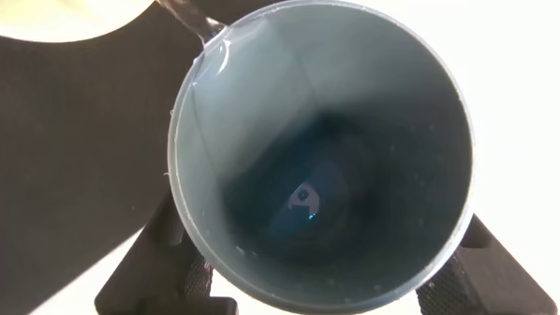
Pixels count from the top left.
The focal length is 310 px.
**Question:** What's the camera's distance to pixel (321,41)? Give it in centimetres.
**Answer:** 8.6 centimetres

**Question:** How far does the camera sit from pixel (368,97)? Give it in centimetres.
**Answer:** 10.1 centimetres

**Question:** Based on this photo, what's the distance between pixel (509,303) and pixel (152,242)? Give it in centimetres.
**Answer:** 8.5 centimetres

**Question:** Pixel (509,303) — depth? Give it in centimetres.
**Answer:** 6.4 centimetres

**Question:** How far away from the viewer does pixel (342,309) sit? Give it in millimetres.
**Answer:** 62 millimetres

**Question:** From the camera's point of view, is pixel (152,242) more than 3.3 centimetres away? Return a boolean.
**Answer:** True

